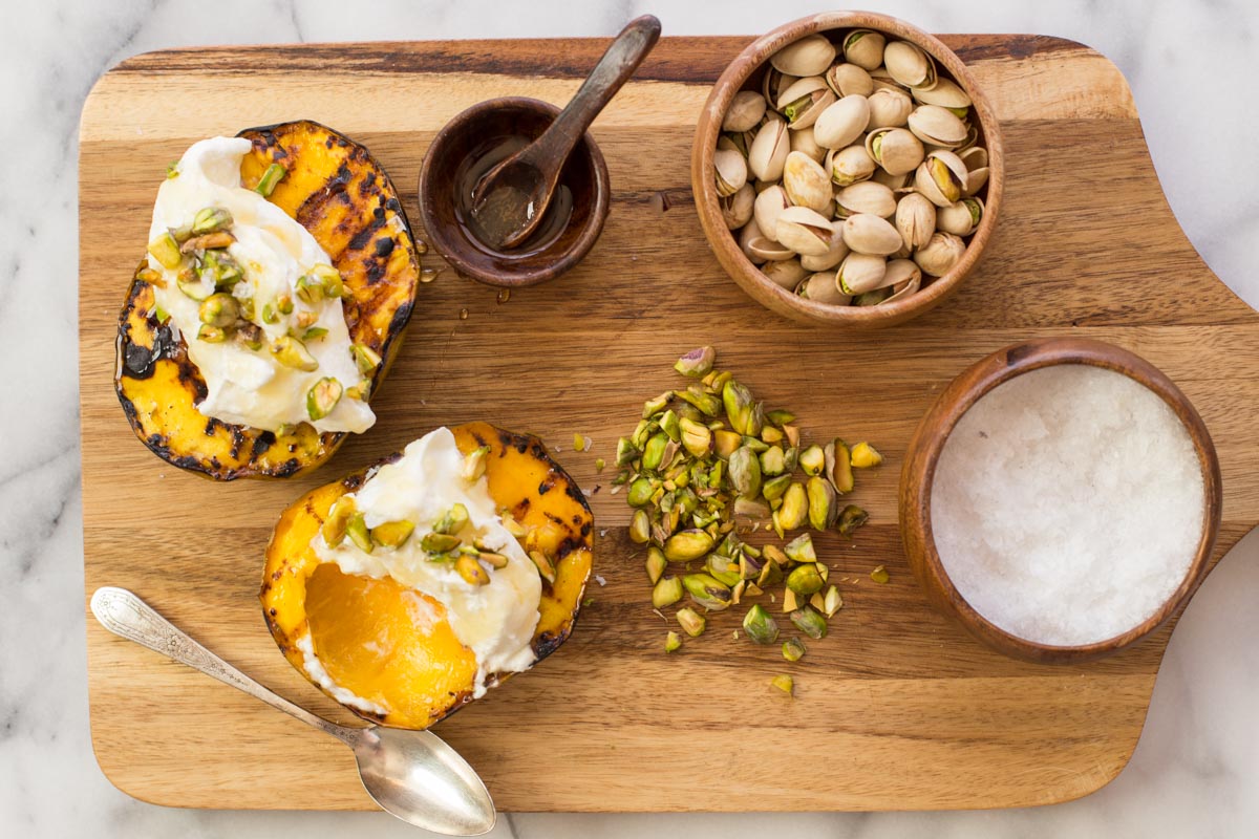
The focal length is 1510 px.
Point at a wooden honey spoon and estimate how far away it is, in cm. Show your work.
Pixel: (547, 153)
Edges: (481, 239), (653, 15)
Apparent size = sqrt((653 - 481)^2 + (239 - 15)^2) = 282 px
True size ≈ 8.9 cm
Distance = focal length * true size / apparent size = 1510 * 8.9 / 282 = 47.7 cm
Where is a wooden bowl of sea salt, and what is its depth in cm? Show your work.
Pixel: (1059, 499)
Edges: (981, 638), (1142, 359)
Apparent size = sqrt((1142 - 981)^2 + (638 - 359)^2) = 322 px
True size ≈ 10.2 cm
Distance = focal length * true size / apparent size = 1510 * 10.2 / 322 = 47.8 cm
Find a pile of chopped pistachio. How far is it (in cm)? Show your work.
Pixel: (730, 496)
Edges: (675, 365), (804, 654)
Apparent size = sqrt((804 - 675)^2 + (654 - 365)^2) = 316 px
True size ≈ 10.5 cm
Distance = focal length * true size / apparent size = 1510 * 10.5 / 316 = 50.2 cm
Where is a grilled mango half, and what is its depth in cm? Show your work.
Pixel: (369, 307)
Edges: (168, 460), (377, 164)
Apparent size = sqrt((377 - 168)^2 + (460 - 164)^2) = 362 px
True size ≈ 11.1 cm
Distance = focal length * true size / apparent size = 1510 * 11.1 / 362 = 46.3 cm
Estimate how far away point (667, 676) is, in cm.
50.1
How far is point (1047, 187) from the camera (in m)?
0.502
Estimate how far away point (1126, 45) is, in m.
0.543
